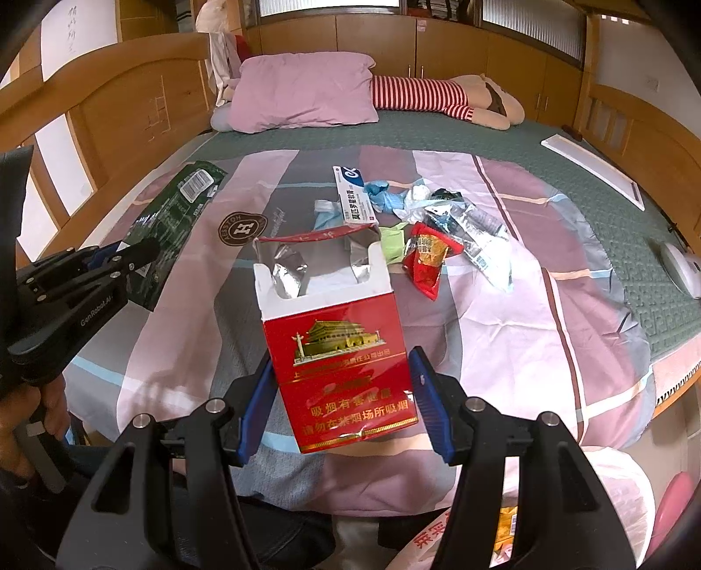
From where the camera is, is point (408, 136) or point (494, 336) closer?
point (494, 336)

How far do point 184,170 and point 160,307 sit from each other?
0.20 meters

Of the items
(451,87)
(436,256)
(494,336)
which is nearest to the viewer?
(494,336)

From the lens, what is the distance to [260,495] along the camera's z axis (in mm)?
170

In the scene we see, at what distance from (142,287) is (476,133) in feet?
3.09

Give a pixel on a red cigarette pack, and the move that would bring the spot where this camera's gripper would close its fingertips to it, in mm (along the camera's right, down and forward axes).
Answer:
(337, 346), offset (-5, -13, -27)

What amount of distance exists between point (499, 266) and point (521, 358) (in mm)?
115

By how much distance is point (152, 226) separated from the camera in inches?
6.39

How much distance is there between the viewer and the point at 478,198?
432 mm

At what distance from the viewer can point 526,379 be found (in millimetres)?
218

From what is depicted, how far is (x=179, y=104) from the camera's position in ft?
2.03

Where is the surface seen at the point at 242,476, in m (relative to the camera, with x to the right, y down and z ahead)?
(-0.092, 0.167, 0.176)

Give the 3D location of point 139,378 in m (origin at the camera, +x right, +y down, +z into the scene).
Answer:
(-0.241, 0.108, 0.226)

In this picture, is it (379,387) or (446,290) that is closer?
(379,387)

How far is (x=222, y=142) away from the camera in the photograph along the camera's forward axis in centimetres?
72.2

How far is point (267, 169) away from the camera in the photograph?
0.53 metres

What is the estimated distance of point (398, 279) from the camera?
0.32 m

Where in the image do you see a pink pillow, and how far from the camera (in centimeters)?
[302,91], 70.9 centimeters

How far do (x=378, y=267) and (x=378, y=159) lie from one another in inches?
19.61
